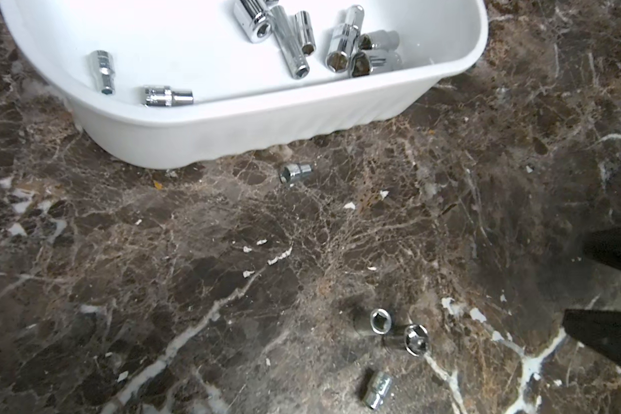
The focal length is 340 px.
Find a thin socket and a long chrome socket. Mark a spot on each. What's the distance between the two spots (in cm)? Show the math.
Thin socket: at (296, 62), depth: about 22.0 cm
Long chrome socket: at (159, 95), depth: about 18.8 cm
Gap in the image plane: about 8.4 cm
Depth gap = 22.0 - 18.8 = 3.2 cm
Straight-line distance = sqrt(gap in the image plane^2 + depth gap^2) = sqrt(8.4^2 + 3.2^2) = 9.0 cm
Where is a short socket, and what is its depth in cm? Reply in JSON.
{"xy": [249, 3], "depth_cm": 21.5}
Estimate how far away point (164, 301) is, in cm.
17.0
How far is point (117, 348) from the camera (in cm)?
15.9
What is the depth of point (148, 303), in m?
0.17
